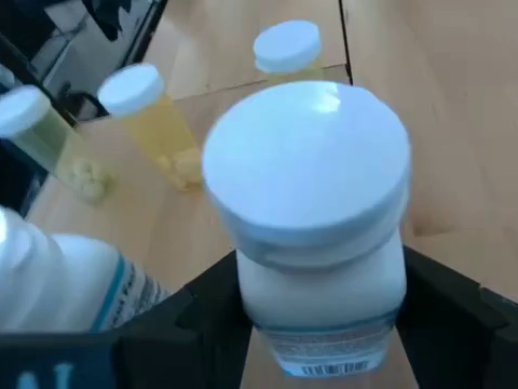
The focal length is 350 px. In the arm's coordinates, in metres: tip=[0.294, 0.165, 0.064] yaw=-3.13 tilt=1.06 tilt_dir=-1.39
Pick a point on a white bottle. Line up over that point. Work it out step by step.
White bottle: at (311, 220)
Where the gripper would land: (327, 249)
Gap right in the image ≈ 0.008 m (as if seen from straight overhead; perspective puts the point's pixel left of the landing spot)
Gap up in the image ≈ -0.023 m (as if seen from straight overhead; perspective puts the point's pixel above the landing spot)
Image right, in the arm's axes = (cos(yaw), sin(yaw)) = (cos(-3.13), sin(-3.13)) = (-1.000, -0.012)
Image up, in the arm's axes = (-sin(yaw), cos(yaw)) = (0.012, -1.000)
Move = gap right × image right + gap up × image up = 0.008 × (-1.000, -0.012) + (-0.023) × (0.012, -1.000) = (-0.008, 0.023) m
Goal = tip + move = (0.294, 0.165) + (-0.008, 0.023) = (0.286, 0.188) m
Length of the move = √((-0.008)² + 0.023²) = 0.024 m
Lined up before moving (within 0.02 m)? 0.024 ≥ 0.02, so no
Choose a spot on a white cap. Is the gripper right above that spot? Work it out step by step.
White cap: at (286, 48)
Where the gripper would land: (327, 249)
Gap right in the image ≈ -0.004 m
Gap up in the image ≈ 0.070 m
Image right, in the arm's axes = (cos(yaw), sin(yaw)) = (cos(-3.13), sin(-3.13)) = (-1.000, -0.012)
Image up, in the arm's axes = (-sin(yaw), cos(yaw)) = (0.012, -1.000)
Move = gap right × image right + gap up × image up = -0.004 × (-1.000, -0.012) + 0.070 × (0.012, -1.000) = (0.005, -0.070) m
Goal = tip + move = (0.294, 0.165) + (0.005, -0.070) = (0.299, 0.095) m
Length of the move = √(0.005² + (-0.070)²) = 0.070 m
Lined up (within 0.02 m)? 0.070 ≥ 0.02, so no
